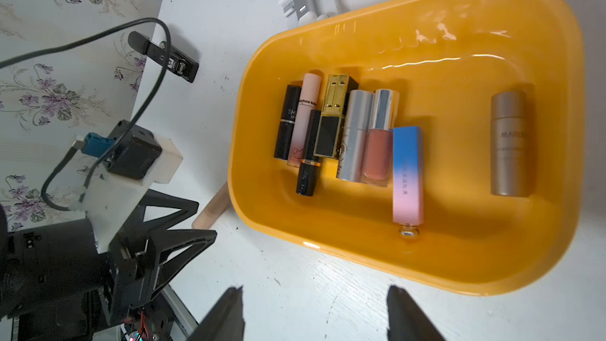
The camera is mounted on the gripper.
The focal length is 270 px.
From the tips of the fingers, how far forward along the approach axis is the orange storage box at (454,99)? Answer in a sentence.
The gripper's remaining advance to be level with the orange storage box at (454,99) is 14.0 centimetres.
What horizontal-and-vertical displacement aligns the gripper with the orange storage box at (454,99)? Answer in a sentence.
To center the orange storage box at (454,99) on the tool axis, the gripper moves 11.1 centimetres to the right and 2.8 centimetres up.
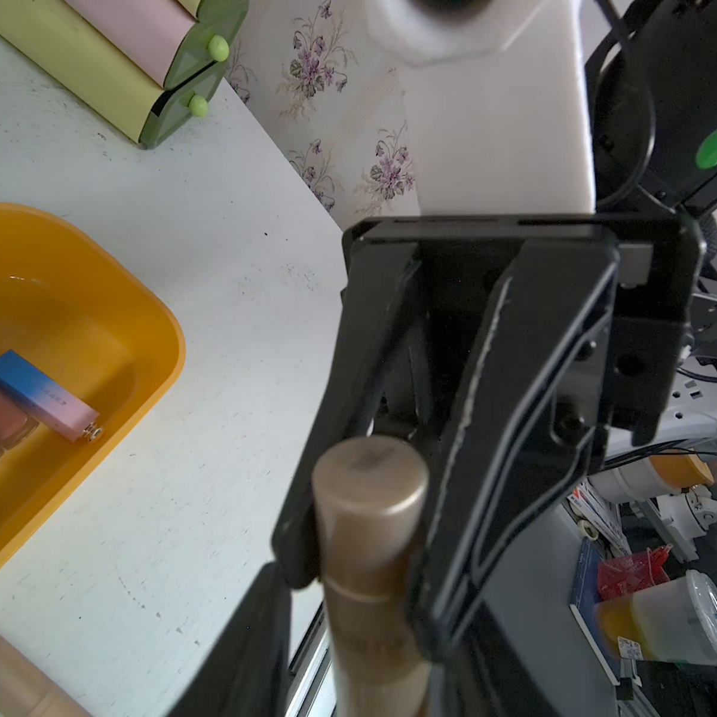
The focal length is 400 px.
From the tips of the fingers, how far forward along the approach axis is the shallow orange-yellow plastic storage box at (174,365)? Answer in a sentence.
The gripper's remaining advance to be level with the shallow orange-yellow plastic storage box at (174,365) is 21.3 centimetres.
